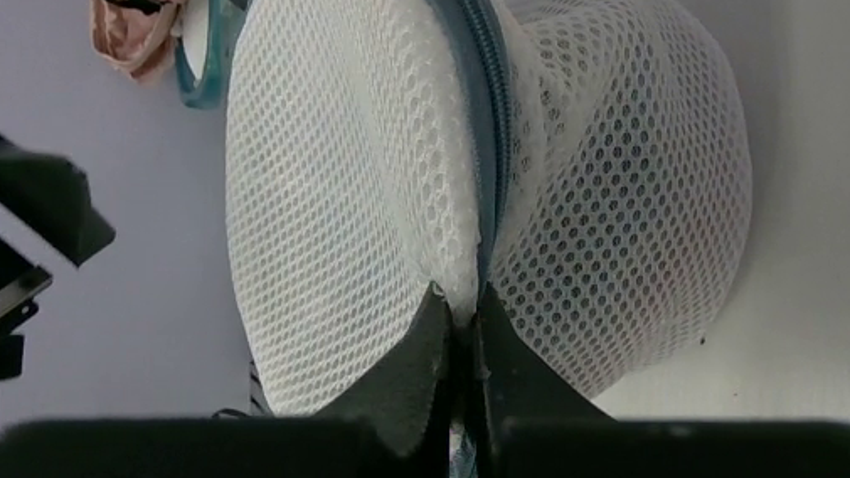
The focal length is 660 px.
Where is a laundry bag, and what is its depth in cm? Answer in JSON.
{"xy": [537, 140], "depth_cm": 14.3}
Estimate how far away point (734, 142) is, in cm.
19.1
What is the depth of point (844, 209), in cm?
18.3
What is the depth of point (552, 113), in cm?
15.1
